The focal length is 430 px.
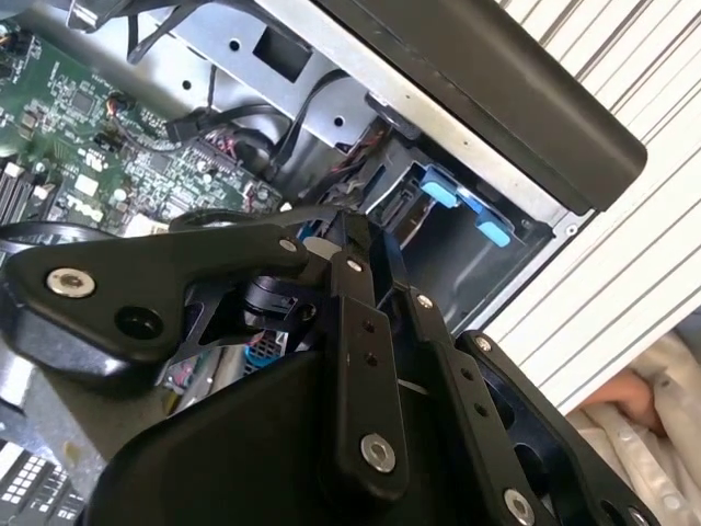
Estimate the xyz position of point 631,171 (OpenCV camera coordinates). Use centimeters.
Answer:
(11.1, -3.6, 16.9)

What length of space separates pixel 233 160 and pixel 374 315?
0.238 meters

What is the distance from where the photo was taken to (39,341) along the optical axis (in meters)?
0.062

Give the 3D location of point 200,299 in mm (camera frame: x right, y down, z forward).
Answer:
(-31, 8, 89)

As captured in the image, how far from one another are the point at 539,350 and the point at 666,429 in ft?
1.213

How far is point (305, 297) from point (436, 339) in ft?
0.116

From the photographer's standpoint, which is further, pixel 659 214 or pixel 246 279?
pixel 659 214

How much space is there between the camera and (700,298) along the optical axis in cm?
41.3

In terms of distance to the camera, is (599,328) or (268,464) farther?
(599,328)

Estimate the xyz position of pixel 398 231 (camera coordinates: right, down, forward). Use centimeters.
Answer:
(2.2, -1.4, 19.7)

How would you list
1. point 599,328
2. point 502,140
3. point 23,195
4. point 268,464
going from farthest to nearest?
point 599,328 > point 23,195 > point 502,140 > point 268,464

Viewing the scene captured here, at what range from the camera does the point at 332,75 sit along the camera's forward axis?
20.0 centimetres

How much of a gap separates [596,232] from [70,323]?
1.314 feet

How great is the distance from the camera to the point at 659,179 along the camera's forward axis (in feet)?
1.150

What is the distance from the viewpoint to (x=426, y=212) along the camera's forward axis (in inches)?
7.60

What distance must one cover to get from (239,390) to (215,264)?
0.099ft

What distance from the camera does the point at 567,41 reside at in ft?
0.988

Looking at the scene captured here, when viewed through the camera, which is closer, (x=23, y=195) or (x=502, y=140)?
(x=502, y=140)

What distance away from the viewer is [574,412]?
2.220 feet

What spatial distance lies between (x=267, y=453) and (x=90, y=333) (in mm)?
31

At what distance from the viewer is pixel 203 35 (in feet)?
0.665

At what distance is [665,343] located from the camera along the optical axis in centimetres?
72.6

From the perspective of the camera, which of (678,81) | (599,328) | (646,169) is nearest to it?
(678,81)
